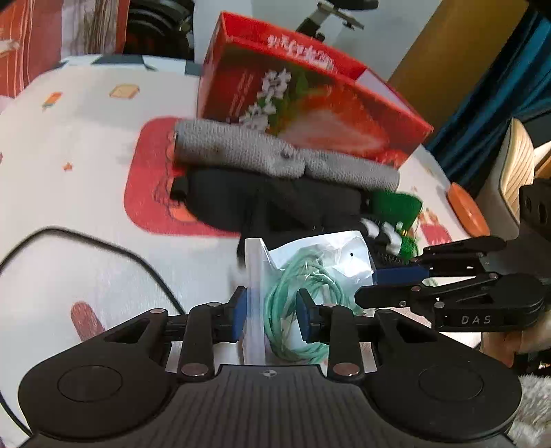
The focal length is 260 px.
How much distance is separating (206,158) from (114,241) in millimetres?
115

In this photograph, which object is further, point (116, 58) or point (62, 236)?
point (116, 58)

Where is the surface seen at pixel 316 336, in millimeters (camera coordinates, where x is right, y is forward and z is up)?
(19, 100, -44)

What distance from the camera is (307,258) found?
0.170 m

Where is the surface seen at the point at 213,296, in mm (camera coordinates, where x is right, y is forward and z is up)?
(-43, 188, -50)

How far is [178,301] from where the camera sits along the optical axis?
17.5 cm

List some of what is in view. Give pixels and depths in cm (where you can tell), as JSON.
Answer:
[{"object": "coiled mint-green cable", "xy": [280, 305]}, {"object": "red strawberry box", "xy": [310, 93], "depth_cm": 24.1}, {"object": "clear plastic bag", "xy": [331, 252]}, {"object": "black eye mask", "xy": [241, 196], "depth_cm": 24.0}, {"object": "orange disc", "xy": [467, 210], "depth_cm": 44.0}, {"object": "patterned tablecloth", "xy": [86, 138], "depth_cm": 21.9}]

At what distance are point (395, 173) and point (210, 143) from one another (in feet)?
0.828

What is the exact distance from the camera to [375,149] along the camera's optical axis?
12.78 inches

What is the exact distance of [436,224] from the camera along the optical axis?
1.306 feet

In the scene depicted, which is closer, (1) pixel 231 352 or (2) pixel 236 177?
(1) pixel 231 352

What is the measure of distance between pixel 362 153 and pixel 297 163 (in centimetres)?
11.2

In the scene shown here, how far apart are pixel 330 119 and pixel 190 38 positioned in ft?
2.501

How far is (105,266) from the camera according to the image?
6.46 inches

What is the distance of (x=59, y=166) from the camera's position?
187 mm

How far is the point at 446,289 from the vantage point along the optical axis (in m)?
0.139

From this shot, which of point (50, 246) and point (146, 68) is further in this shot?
point (146, 68)

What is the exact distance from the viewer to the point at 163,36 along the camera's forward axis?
65.2cm
